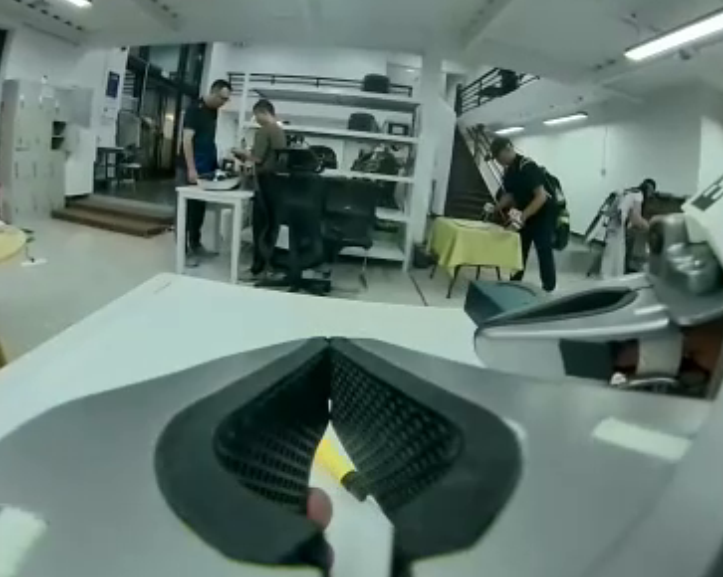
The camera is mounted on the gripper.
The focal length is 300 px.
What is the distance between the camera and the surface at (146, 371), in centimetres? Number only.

33.6

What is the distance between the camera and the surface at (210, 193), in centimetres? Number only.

205.8

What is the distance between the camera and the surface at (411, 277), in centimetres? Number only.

321.3

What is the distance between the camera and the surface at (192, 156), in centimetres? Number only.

212.9

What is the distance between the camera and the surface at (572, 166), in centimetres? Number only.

478.8

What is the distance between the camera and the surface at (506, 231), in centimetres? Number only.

257.6

